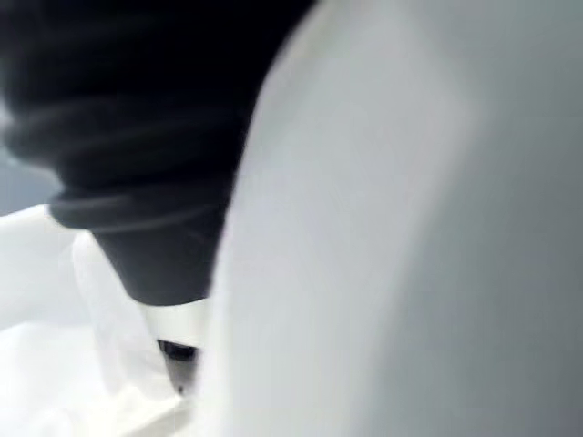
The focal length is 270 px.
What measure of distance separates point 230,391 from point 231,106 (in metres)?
0.061

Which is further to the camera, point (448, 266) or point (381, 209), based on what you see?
point (381, 209)

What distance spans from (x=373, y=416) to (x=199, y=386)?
0.140 feet

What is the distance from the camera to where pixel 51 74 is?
1.81 inches

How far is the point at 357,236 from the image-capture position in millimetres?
69

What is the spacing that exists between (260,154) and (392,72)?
0.035 meters

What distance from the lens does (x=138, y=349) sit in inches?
4.60

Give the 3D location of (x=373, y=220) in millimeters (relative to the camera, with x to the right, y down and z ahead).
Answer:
(24, -2, 75)

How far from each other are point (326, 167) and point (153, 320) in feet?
0.205

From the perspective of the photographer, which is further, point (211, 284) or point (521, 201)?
point (211, 284)

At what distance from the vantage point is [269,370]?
59 millimetres

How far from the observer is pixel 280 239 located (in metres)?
0.067

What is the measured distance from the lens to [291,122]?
82 millimetres

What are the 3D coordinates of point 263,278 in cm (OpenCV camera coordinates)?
(-0.5, 1.1, 6.1)

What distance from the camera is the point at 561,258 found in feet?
0.118

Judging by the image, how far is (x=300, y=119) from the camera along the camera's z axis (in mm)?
82

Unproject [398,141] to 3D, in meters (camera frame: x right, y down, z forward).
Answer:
(0.021, -0.017, 0.052)

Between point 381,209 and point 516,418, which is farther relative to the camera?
point 381,209

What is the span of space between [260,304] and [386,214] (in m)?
0.036

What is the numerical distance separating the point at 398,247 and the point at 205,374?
5.3 centimetres

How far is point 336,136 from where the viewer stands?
8.3 centimetres
